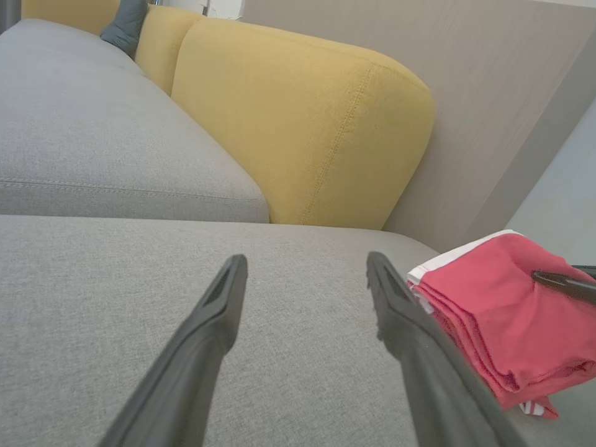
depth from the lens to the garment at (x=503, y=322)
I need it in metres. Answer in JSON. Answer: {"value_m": 0.275}
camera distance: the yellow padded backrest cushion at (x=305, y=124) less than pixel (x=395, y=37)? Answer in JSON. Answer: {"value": true}
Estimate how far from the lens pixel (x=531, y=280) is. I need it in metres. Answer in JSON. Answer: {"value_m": 0.299}
